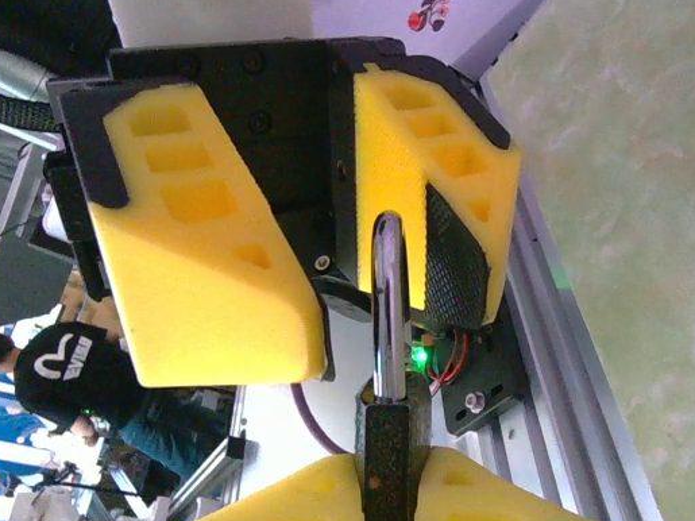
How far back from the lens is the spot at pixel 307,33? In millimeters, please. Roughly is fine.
151 millimeters
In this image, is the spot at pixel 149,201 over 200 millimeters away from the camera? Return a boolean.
false
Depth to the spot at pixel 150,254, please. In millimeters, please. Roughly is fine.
78 millimeters
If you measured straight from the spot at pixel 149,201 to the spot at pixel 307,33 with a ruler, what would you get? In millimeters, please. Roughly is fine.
90 millimeters
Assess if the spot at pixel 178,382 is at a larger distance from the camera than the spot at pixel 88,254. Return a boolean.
false
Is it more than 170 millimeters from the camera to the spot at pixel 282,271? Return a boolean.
false
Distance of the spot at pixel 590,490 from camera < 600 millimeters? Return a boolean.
true
